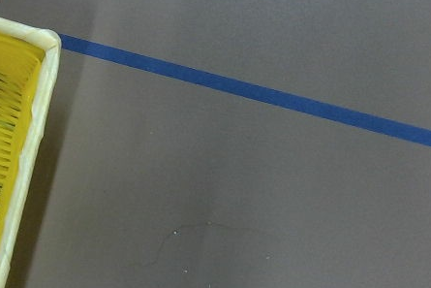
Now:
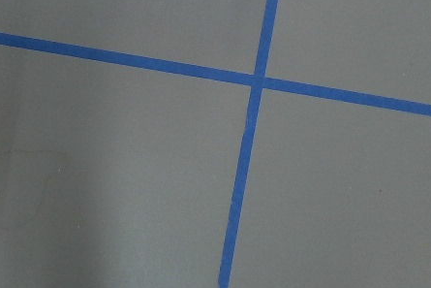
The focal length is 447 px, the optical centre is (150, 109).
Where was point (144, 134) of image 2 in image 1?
[387, 226]
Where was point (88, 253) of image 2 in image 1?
out of view
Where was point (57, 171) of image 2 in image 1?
[263, 258]
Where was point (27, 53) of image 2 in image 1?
[240, 102]
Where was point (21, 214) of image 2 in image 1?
out of view
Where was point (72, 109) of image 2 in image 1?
[291, 179]
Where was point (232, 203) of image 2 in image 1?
out of view
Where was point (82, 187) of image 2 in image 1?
[294, 285]
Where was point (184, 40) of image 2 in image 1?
out of view
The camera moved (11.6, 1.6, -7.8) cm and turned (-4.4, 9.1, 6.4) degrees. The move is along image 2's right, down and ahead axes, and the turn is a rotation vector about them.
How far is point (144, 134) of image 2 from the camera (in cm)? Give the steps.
In image 1: (387, 226)
Lens distortion: small
Corrected for the turn = (387, 226) rotated by (4.4, -9.1, -6.4) degrees = (308, 162)
Parallax in x = 308 - 144 = 164 px
Pixels from centre = 308 - 150 = 158 px
Depth = (focal length * move right - pixels from centre * move ahead) / parallax = (447 * 11.6 - 158 * (-7.8)) / 164 = (5185.2 - (-1232.4)) / 164 = 6417.6 / 164 = 39.1 cm
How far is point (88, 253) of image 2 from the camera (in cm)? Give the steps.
In image 1: out of view, so can't triangulate
Depth ~ 39.3 cm
